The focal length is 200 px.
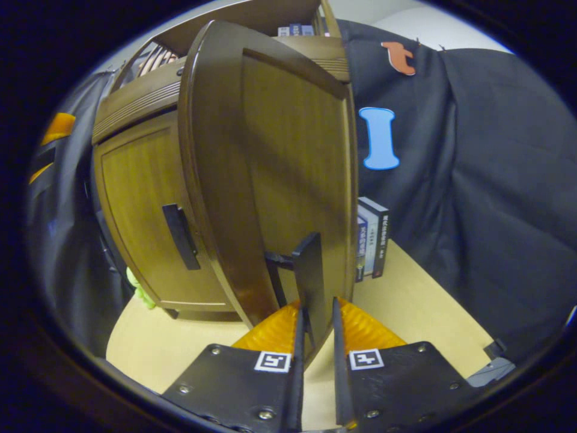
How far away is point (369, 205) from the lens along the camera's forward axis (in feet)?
1.619

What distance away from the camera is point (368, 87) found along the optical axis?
576 millimetres

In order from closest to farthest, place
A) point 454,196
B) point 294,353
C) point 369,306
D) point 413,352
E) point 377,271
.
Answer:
point 413,352 < point 294,353 < point 369,306 < point 377,271 < point 454,196

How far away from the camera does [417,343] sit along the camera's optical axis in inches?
2.10

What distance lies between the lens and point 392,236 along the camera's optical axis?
793mm

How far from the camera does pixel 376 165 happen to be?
68.5 cm

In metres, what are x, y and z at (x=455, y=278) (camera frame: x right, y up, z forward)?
(0.839, -0.362, 0.659)

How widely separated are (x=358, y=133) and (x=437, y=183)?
46.5 centimetres

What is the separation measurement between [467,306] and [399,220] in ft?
2.119

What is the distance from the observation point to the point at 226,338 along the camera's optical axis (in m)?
0.364

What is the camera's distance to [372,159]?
0.678m

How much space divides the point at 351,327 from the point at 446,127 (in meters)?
1.025

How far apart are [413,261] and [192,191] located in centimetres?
71.4

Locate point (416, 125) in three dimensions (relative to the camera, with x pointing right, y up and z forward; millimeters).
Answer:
(543, 468, 617)

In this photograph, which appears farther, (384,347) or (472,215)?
(472,215)

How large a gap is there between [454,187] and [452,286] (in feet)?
1.950

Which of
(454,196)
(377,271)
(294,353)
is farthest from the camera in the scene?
(454,196)

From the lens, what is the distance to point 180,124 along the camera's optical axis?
0.226 ft

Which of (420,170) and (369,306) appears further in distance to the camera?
(420,170)

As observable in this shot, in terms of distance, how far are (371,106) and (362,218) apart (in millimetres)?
549

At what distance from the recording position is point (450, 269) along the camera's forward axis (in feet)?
2.296

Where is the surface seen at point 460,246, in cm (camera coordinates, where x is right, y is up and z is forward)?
(81.9, -16.1, 63.9)

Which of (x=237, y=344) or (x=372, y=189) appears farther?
(x=372, y=189)
